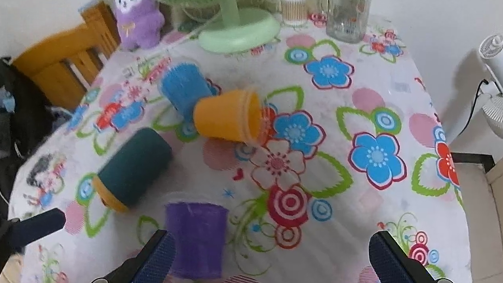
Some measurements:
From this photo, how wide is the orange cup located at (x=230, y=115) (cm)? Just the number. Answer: 6.1
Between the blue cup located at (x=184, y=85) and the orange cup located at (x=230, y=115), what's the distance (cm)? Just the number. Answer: 10.2
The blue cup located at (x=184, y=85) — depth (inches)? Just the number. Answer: 12.5
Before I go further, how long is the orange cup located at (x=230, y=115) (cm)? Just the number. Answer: 9.6
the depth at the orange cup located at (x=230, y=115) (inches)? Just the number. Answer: 10.9
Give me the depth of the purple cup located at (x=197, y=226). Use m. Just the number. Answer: 0.219
